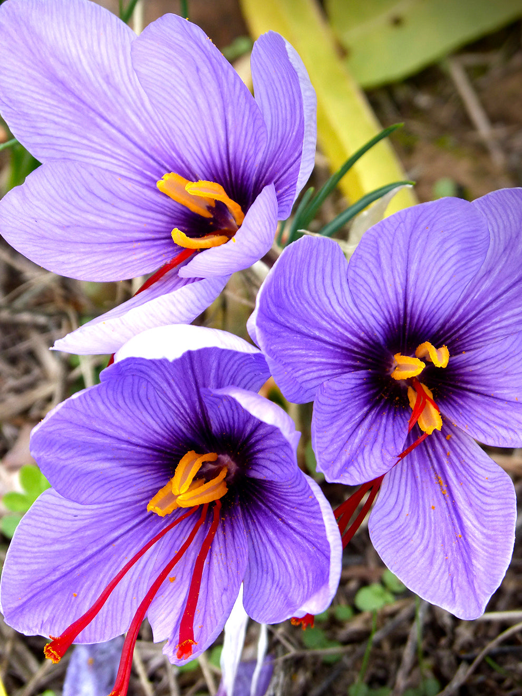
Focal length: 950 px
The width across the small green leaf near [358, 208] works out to 2 mm.
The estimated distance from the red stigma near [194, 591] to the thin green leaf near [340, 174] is 79 mm.
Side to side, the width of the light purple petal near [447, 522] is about 22 mm.
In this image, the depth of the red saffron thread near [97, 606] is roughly 137 mm.
